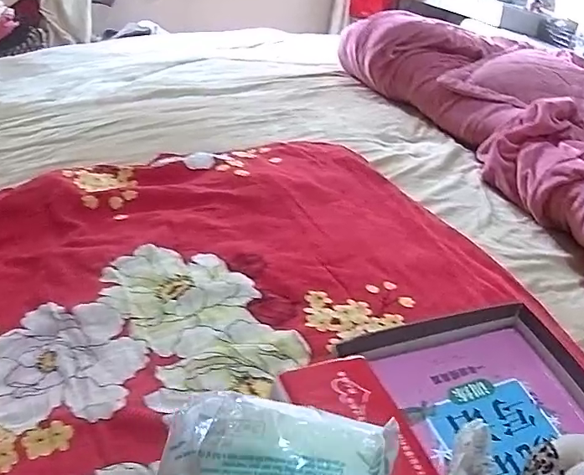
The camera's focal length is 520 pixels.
[request] Of point [241, 93] and point [197, 70], which is a longer way from the camera?
[reply] point [197, 70]
[request] Compared to the bed at [186, 82], how much farther from the lens is point [325, 51]?
[reply] My estimate is 0.384 meters.
[request] In this picture, how far from the camera is point [330, 24]?
[reply] It's about 3.082 meters away.
[request] Estimate, in the real 3D scene, the distance from the bed at [186, 82] to point [325, 51].
[reply] The distance is about 0.566 meters.
[request] How far from the camera would you say point [454, 359] is?
[reply] Estimated at 0.452 meters.
